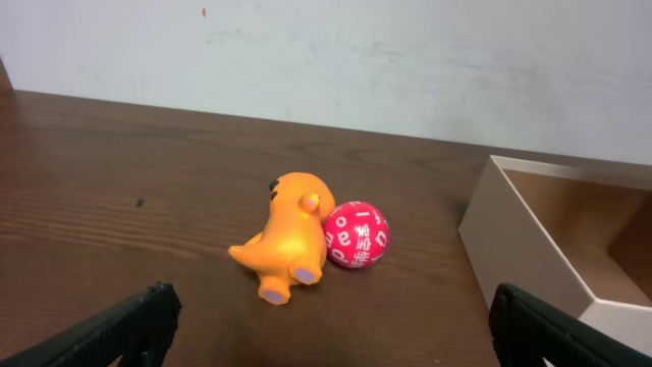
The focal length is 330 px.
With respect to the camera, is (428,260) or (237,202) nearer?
(428,260)

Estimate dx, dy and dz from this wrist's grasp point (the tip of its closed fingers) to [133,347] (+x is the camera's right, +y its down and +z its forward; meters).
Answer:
(-0.046, 0.006, -0.016)

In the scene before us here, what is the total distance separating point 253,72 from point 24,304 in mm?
434

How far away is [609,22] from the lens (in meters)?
0.508

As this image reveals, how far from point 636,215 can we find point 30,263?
606mm

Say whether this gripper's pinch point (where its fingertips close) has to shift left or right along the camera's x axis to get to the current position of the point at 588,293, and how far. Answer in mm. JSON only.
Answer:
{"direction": "right", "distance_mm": 158}

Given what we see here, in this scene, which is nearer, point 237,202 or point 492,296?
point 492,296

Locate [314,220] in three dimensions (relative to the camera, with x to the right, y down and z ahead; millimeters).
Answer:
(-13, 31, 289)

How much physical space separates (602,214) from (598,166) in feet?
1.036

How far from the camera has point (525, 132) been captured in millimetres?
609

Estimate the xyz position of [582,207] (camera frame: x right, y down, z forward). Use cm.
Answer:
(28.2, 2.5, 36.5)

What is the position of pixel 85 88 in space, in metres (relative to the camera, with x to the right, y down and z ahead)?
(-0.438, -0.173, 0.587)

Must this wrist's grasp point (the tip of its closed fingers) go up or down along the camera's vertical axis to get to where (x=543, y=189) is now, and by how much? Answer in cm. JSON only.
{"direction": "up", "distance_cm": 2.9}

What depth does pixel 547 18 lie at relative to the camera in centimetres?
50.6

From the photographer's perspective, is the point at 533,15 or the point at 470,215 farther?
the point at 533,15

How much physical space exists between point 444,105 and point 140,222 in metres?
0.503

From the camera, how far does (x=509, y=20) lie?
0.509m

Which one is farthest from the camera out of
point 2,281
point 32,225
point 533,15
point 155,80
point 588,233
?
point 155,80

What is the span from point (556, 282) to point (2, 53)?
2.749ft

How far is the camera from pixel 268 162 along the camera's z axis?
48.0cm

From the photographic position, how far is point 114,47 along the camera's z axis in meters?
0.547

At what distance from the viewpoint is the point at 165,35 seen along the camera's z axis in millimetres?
534

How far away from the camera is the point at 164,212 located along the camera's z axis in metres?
0.363

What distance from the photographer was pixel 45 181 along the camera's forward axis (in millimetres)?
383

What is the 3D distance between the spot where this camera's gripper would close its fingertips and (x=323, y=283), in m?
0.220

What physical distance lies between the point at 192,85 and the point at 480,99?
0.507 metres

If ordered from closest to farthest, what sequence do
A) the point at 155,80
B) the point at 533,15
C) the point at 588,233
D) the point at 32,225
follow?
the point at 32,225
the point at 588,233
the point at 533,15
the point at 155,80
